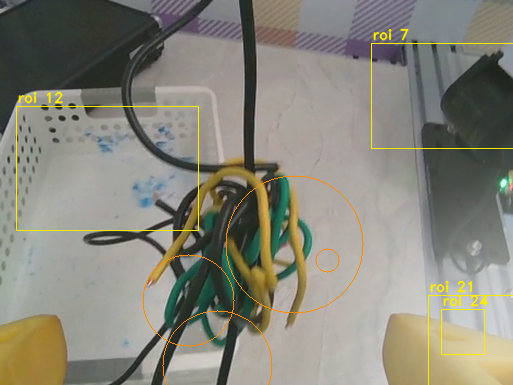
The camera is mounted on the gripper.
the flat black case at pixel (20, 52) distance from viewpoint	510 mm
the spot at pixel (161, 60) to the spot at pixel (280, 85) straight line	185 mm
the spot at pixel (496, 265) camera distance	441 mm
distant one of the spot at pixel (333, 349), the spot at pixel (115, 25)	the spot at pixel (115, 25)
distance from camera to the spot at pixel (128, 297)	386 mm
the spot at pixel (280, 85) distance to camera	611 mm
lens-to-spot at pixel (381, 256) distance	442 mm
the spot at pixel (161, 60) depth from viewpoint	629 mm
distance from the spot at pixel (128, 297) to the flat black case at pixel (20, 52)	352 mm
